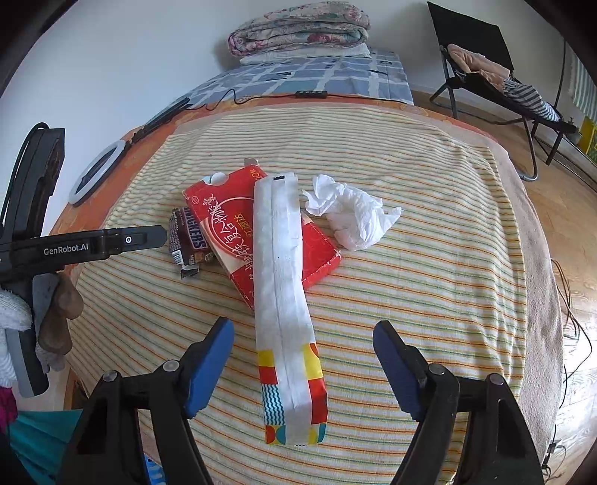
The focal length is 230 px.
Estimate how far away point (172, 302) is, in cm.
18.9
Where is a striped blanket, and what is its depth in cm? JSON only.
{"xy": [444, 275], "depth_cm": 16.9}
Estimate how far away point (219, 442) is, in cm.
12.6
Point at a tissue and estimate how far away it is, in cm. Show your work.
Pixel: (357, 218)
Endpoints: (335, 238), (358, 188)
Span in pixels = sqrt((358 - 335)^2 + (238 - 188)^2) = 55 px
Real span ≈ 4.5 cm
Distance from the camera = focal length * real span / span in pixels = 230 * 4.5 / 55 = 18.8 cm
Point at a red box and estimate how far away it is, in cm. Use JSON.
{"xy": [222, 209], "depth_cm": 19.2}
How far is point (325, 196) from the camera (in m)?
0.174
